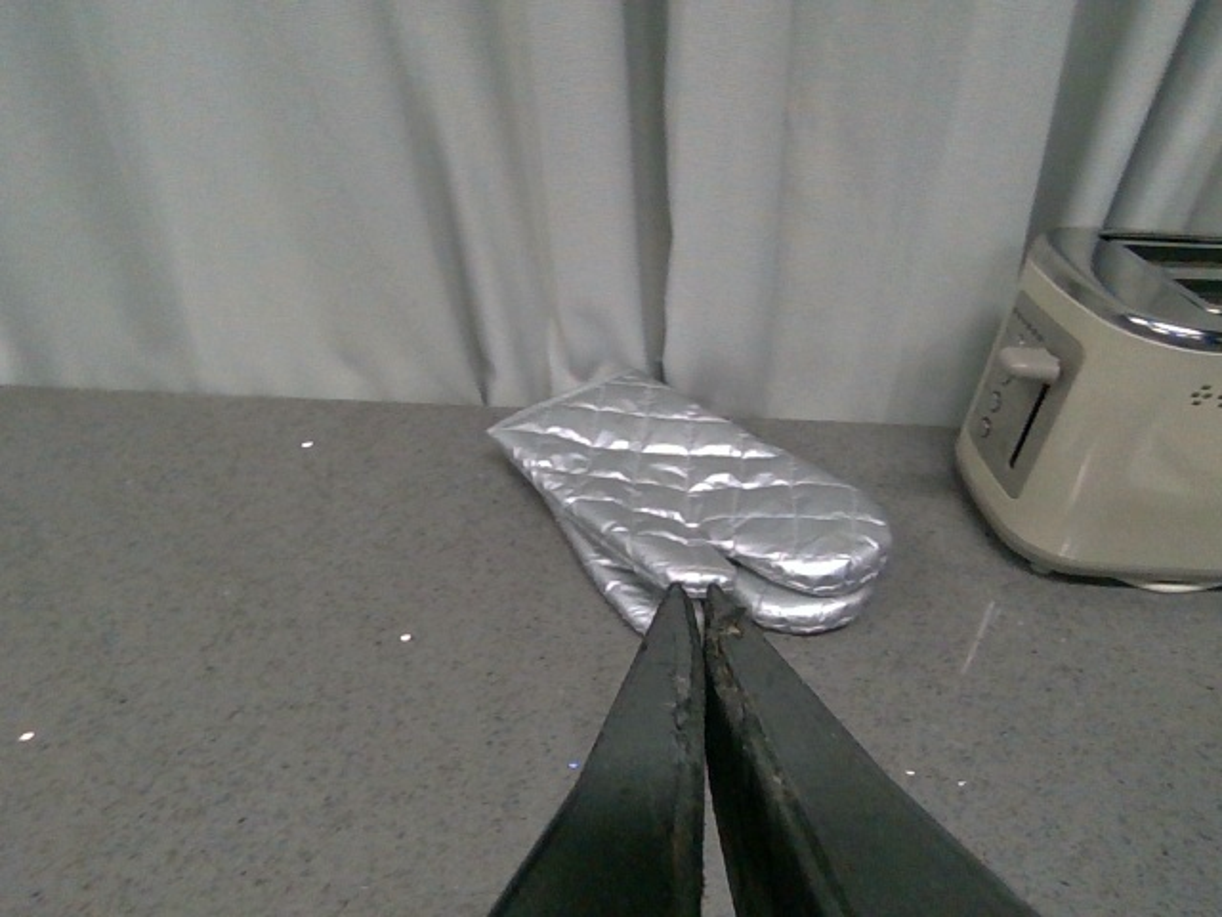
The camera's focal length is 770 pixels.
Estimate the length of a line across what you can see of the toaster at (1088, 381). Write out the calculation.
True size ~ 22.3 cm
Opposite edges: (1088, 230), (1088, 575)
Apparent size = 575 - 230 = 345 px
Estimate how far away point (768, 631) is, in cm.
45.7
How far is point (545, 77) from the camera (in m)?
0.491
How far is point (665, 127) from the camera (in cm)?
51.2
